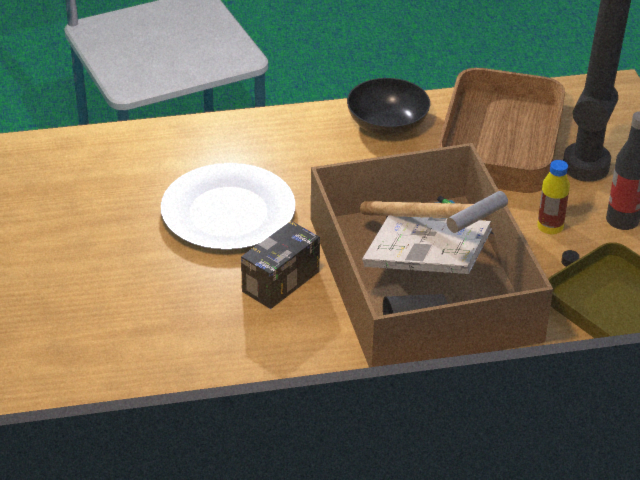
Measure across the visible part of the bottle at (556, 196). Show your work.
Physical size ≈ 4.7 cm
Endpoints: (541, 195), (567, 198)
Apparent size = √((567 - 541)² + (198 - 195)²) = 26 px
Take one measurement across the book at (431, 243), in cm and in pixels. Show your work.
Physical size ≈ 18.9 cm
Endpoints: (373, 240), (482, 247)
Apparent size = √((482 - 373)² + (247 - 240)²) = 109 px
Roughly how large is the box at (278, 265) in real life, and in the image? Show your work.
Physical size ≈ 15.9 cm
Endpoints: (243, 292), (317, 236)
Apparent size = √((317 - 243)² + (292 - 236)²) = 93 px
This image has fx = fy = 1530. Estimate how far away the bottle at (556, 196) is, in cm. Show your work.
Distance from the camera = focal length · physical size / apparent size = 1530 · 4.7 / 26 = 276.6 cm
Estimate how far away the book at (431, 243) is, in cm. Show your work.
Distance from the camera = focal length · physical size / apparent size = 1530 · 18.9 / 109 = 265.3 cm
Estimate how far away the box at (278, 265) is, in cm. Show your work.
Distance from the camera = focal length · physical size / apparent size = 1530 · 15.9 / 93 = 261.6 cm
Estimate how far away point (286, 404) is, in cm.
220.8
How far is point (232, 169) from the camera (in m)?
2.846
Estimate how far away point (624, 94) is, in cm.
307.3
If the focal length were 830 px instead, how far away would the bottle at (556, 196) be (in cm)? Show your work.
Distance from the camera = focal length · physical size / apparent size = 830 · 4.7 / 26 = 150.0 cm
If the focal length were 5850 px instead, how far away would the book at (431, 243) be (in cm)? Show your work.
Distance from the camera = focal length · physical size / apparent size = 5850 · 18.9 / 109 = 1014.4 cm
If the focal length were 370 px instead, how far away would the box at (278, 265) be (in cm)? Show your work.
Distance from the camera = focal length · physical size / apparent size = 370 · 15.9 / 93 = 63.3 cm
